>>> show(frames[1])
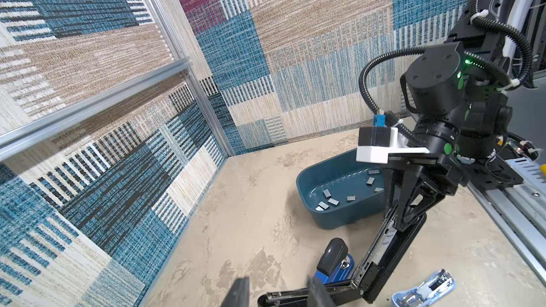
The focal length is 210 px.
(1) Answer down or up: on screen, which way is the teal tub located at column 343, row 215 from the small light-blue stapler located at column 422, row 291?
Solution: up
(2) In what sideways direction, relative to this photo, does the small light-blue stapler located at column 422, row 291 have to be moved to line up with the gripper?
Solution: left
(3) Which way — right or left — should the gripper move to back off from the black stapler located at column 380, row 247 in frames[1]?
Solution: left
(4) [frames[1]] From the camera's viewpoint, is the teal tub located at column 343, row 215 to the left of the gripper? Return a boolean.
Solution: False
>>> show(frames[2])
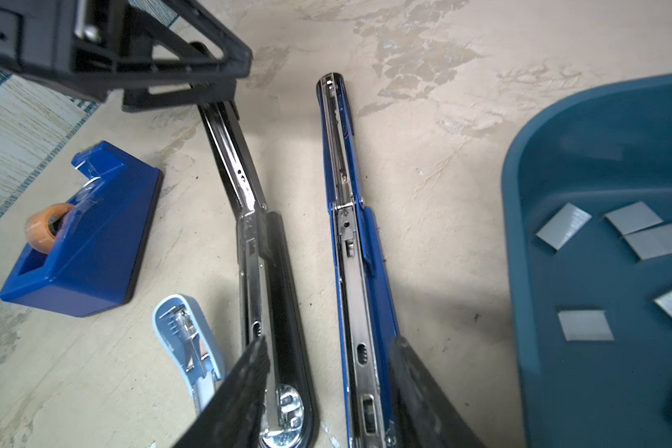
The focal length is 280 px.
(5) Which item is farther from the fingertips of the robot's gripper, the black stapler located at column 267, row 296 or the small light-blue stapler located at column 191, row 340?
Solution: small light-blue stapler
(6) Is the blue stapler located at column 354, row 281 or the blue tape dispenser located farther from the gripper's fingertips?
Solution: blue tape dispenser
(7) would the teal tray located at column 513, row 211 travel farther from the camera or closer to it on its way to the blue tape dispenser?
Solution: farther
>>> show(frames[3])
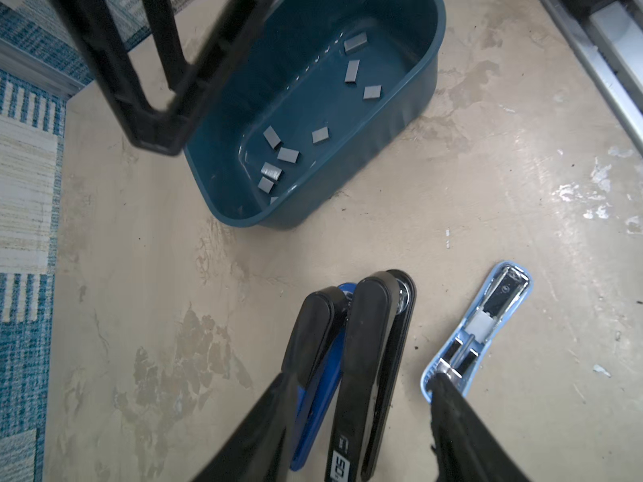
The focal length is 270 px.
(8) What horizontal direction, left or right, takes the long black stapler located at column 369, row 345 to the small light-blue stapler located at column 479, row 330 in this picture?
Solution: right
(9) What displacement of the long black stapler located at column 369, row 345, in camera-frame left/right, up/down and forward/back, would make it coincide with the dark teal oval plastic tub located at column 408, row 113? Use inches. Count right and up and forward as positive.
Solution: [+1.5, +6.6, +2.5]
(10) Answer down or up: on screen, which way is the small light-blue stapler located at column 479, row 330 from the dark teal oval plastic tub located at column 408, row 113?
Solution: down
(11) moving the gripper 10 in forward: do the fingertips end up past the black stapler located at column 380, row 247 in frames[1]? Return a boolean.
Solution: True
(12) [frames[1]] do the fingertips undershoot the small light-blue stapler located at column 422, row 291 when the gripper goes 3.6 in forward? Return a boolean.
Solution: True
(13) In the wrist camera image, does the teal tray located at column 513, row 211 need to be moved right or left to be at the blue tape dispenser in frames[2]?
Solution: left
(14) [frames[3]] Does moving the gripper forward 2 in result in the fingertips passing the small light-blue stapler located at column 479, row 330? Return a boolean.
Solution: False
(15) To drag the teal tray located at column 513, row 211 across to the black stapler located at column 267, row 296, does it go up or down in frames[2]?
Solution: down
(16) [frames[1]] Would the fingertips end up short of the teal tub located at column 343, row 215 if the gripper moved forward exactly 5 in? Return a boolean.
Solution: True
